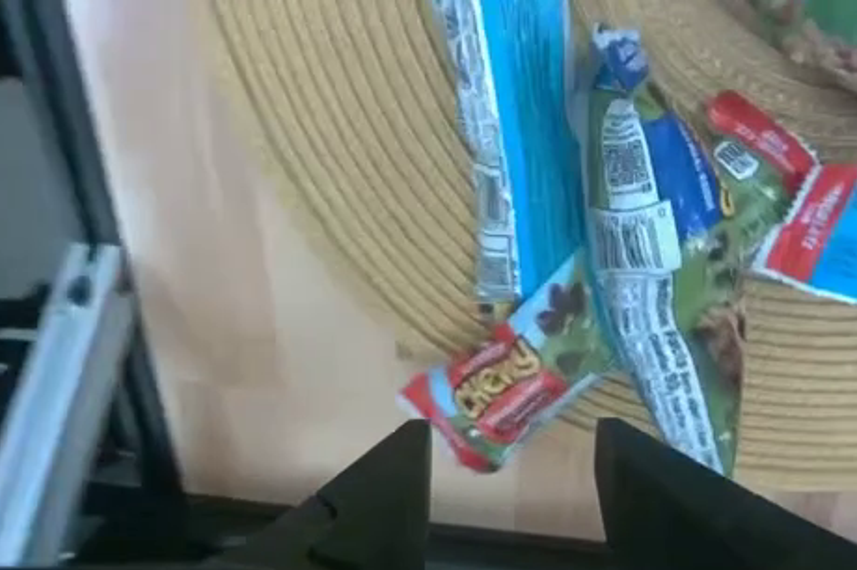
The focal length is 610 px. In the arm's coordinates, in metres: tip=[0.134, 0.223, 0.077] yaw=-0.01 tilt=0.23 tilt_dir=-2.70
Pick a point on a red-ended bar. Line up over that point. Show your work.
Red-ended bar: at (502, 380)
Where the gripper would land: (543, 303)
Gap right in the picture ≈ -0.011 m
Gap up in the picture ≈ -0.027 m
Picture right, in the arm's axes = (cos(yaw), sin(yaw)) = (cos(-0.01), sin(-0.01)) = (1.000, -0.010)
Picture up, in the arm's axes = (-sin(yaw), cos(yaw)) = (0.010, 1.000)
Move = gap right × picture right + gap up × picture up = -0.011 × (1.000, -0.010) + (-0.027) × (0.010, 1.000) = (-0.011, -0.027) m
Goal = tip + move = (0.134, 0.223) + (-0.011, -0.027) = (0.123, 0.196) m
Length of the move = √((-0.011)² + (-0.027)²) = 0.029 m
Lined up already (within 0.02 m)? 0.029 ≥ 0.02, so no
